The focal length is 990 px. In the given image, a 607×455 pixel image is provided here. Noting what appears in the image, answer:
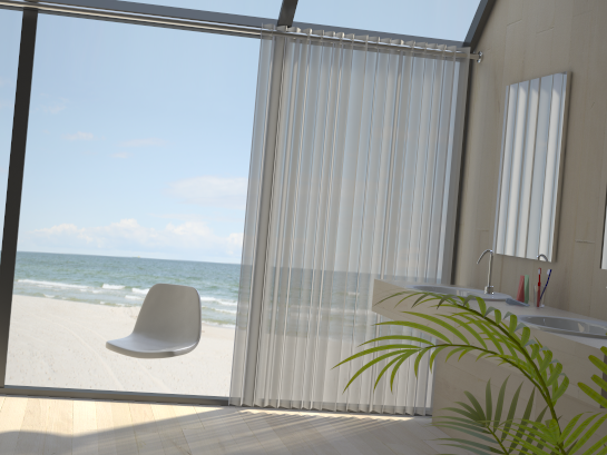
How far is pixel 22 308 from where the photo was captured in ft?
49.5

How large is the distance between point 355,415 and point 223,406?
741 mm

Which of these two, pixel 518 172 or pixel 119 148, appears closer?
pixel 518 172

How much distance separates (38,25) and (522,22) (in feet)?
37.3

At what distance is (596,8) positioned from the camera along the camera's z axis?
434 cm

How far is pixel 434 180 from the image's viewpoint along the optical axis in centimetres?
559

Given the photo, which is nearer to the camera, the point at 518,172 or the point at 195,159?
the point at 518,172

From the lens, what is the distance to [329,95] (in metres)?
5.41

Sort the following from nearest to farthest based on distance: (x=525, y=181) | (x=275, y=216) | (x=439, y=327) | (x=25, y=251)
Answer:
(x=439, y=327)
(x=525, y=181)
(x=275, y=216)
(x=25, y=251)

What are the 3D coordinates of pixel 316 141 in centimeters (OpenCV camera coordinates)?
(7, -47, 542)

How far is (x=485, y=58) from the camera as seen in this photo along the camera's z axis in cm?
551

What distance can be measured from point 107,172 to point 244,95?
98.0 inches

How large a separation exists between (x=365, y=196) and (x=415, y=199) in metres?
0.29

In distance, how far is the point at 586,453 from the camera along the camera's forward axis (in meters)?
1.66

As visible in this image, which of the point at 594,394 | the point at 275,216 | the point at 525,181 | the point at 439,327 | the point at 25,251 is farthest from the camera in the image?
the point at 25,251

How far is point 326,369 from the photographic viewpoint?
216 inches

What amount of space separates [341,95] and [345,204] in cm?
60

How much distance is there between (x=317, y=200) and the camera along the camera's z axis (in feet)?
17.7

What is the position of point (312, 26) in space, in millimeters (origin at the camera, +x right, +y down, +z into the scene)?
(49, -1129, 5494)

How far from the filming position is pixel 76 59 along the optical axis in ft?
49.7

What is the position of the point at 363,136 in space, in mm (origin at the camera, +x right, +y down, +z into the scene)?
(330, -505, 5451)

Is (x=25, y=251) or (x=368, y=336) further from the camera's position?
(x=25, y=251)

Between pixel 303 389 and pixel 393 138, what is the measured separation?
1.47 metres
